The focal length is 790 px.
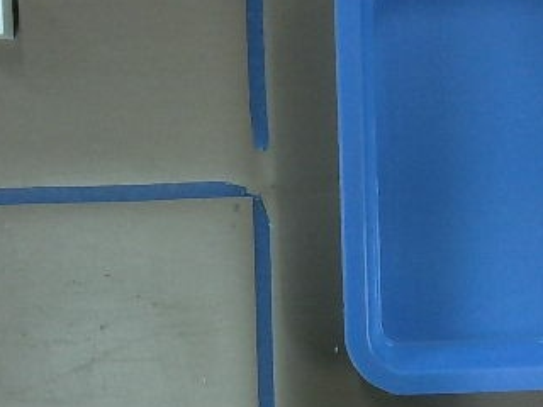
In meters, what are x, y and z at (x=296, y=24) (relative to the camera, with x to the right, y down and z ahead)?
(0.015, -0.106, 0.477)

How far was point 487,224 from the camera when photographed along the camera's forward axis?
1.587 feet

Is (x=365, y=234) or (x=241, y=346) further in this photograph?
(x=241, y=346)

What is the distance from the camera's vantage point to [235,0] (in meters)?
0.48

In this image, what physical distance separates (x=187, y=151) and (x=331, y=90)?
9.5 cm

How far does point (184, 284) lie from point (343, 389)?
0.12 m

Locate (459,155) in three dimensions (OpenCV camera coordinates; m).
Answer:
(0.114, -0.029, 0.481)

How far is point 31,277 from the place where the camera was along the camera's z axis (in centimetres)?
48.7

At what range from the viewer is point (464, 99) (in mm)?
479

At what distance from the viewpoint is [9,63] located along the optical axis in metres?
0.48

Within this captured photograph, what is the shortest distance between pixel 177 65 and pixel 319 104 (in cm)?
8.9

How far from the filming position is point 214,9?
47.7 cm

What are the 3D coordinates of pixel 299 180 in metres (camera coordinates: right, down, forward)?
(0.017, -0.014, 0.483)

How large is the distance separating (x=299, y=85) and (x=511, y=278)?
17.7cm

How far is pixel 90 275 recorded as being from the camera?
0.49 meters

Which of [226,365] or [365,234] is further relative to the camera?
[226,365]

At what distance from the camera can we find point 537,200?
0.48 metres

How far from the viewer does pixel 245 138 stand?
0.48 m

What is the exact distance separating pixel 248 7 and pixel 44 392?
27.0cm

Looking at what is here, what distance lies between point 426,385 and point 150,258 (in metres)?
0.18
